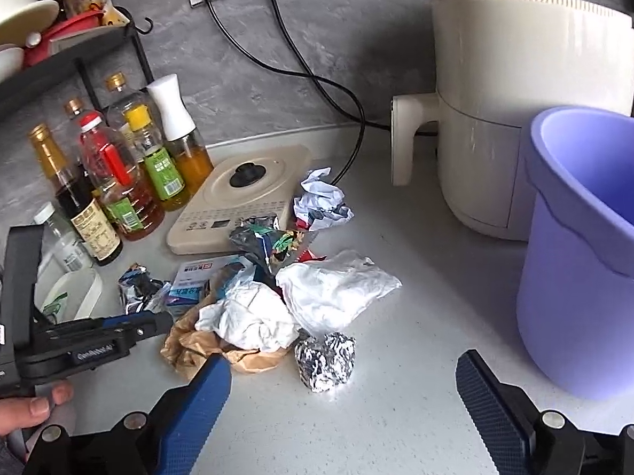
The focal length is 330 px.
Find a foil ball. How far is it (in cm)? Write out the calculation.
Pixel: (326, 360)
Edges: (297, 366), (355, 359)
Apparent size = sqrt((355 - 297)**2 + (366 - 359)**2) = 58 px
Actual size ~ 4.3 cm
Distance = focal length * actual size / apparent size = 330 * 4.3 / 58 = 24.5 cm
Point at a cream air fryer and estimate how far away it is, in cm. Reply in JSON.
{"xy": [518, 106], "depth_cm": 21.4}
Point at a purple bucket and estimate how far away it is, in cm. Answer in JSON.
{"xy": [625, 251], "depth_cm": 9.7}
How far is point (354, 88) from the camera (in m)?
0.44
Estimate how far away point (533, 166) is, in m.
0.15
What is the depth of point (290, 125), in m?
0.49
